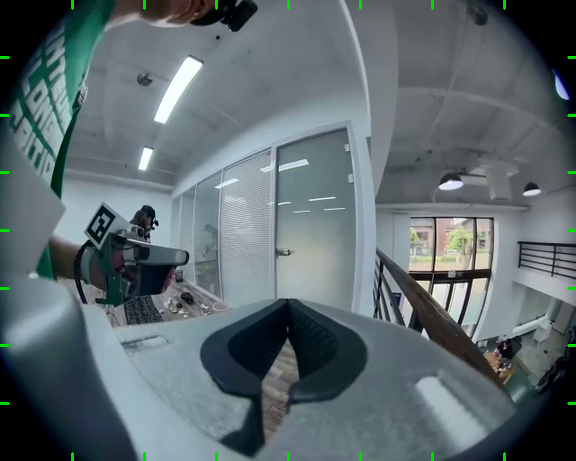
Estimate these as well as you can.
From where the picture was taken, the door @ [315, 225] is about 1.30 meters away.
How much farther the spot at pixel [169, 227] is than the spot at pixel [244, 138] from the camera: 1.77 meters.
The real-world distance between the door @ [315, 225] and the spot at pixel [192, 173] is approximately 3.30 meters.
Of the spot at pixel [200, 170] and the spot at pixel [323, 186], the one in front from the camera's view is the spot at pixel [323, 186].
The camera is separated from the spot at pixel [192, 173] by 2.75 meters.
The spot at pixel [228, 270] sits 1.91 meters from the camera.
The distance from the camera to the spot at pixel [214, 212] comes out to 2.11 meters.
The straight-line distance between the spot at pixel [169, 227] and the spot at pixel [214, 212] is 3.09 meters.
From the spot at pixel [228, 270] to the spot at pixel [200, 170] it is 2.25 meters.
